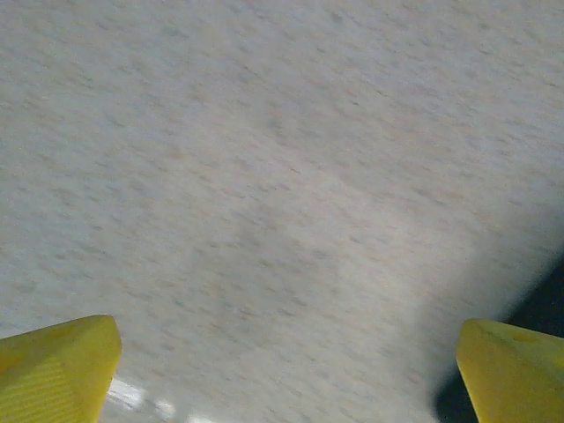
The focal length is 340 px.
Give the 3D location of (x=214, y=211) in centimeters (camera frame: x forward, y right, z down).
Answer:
(20.2, -4.0, 0.0)

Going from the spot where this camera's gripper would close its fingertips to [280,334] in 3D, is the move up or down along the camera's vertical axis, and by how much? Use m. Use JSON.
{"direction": "down", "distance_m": 0.038}

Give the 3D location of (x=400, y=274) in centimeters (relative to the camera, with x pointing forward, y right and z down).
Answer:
(20.7, 7.2, 3.8)

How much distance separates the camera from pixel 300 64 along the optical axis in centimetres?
20.9

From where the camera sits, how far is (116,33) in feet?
0.67

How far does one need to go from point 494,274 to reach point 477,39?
149mm

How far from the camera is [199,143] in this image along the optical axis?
204mm

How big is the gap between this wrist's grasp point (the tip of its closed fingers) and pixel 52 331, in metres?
0.06

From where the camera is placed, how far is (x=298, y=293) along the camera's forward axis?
0.666 feet

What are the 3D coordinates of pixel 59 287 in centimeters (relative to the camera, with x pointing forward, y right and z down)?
(19.6, -12.8, 4.4)

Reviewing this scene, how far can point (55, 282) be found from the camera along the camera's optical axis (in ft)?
0.64

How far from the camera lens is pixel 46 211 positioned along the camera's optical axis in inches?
7.76

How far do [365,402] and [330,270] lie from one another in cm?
8.1

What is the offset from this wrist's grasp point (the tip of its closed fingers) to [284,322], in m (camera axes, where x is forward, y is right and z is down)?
(0.109, 0.000, 0.031)

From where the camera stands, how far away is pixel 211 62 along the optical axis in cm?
20.6

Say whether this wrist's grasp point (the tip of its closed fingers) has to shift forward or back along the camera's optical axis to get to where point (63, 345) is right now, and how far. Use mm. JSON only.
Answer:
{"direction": "back", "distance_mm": 20}

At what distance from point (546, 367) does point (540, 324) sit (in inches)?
7.34

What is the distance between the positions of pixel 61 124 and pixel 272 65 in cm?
13.0

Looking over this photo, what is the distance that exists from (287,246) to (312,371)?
0.07m

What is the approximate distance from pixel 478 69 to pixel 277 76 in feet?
0.42

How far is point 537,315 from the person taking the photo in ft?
0.69

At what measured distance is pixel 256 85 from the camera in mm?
207
